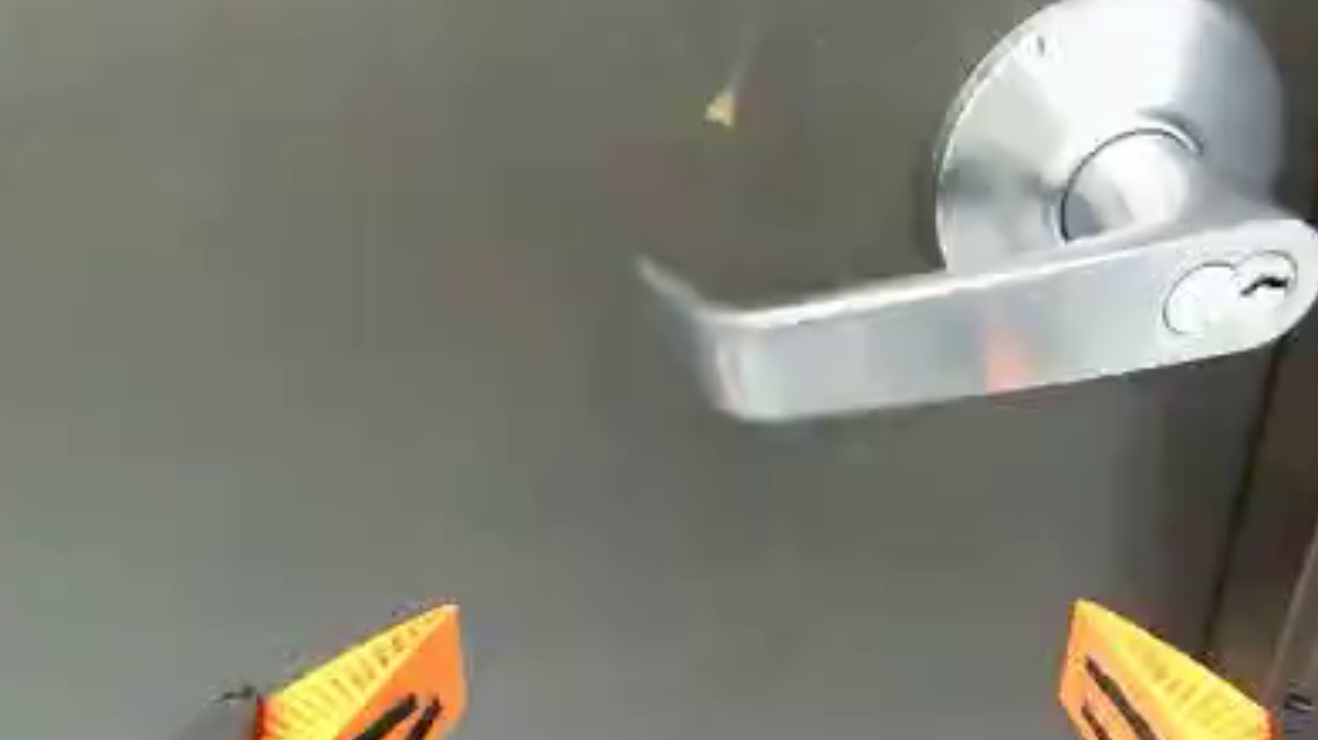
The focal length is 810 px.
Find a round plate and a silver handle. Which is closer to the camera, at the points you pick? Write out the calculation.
Round plate: at (1110, 62), depth ≈ 18.2 cm
Silver handle: at (1116, 241), depth ≈ 15.1 cm
Compare the depths: 15.1 < 18.2
Answer: silver handle
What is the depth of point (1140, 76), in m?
0.183
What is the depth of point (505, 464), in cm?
23.7
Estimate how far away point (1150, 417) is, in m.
0.244
